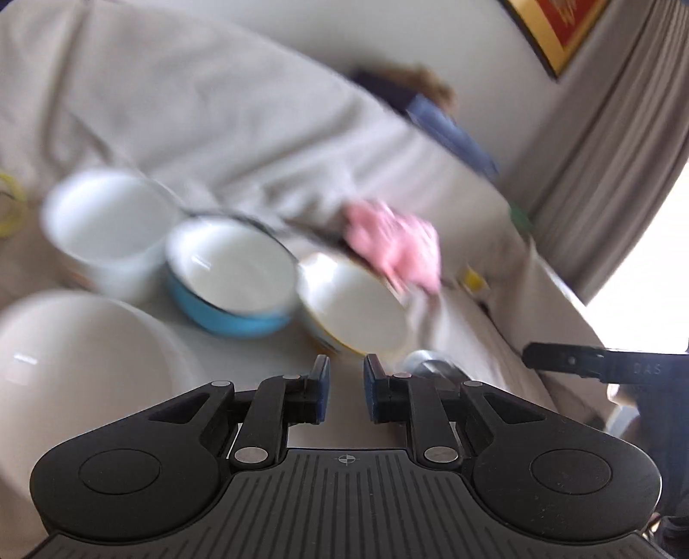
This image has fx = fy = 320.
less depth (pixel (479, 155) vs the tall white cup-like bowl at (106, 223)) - the tall white cup-like bowl at (106, 223)
